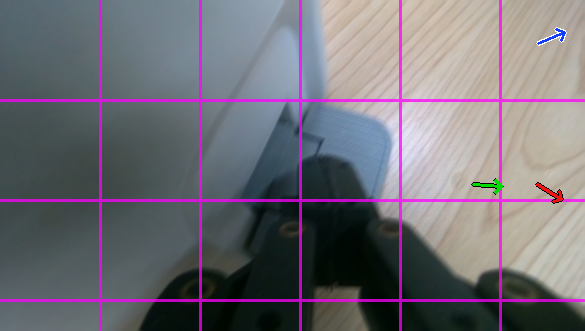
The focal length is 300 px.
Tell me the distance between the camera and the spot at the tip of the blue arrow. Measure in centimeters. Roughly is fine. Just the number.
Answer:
14
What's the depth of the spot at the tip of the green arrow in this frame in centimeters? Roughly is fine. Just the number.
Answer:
11
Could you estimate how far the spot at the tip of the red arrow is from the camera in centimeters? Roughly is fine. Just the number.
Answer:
11
